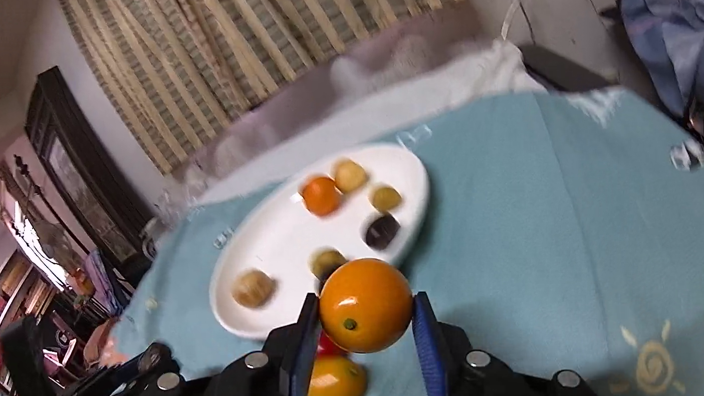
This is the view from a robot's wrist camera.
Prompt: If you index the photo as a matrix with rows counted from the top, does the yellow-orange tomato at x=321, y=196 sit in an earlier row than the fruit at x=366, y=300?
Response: Yes

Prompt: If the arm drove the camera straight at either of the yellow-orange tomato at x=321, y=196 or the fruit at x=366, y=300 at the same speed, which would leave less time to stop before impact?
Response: The fruit

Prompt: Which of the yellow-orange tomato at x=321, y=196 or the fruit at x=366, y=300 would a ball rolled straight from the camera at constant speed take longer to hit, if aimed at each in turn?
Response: The yellow-orange tomato

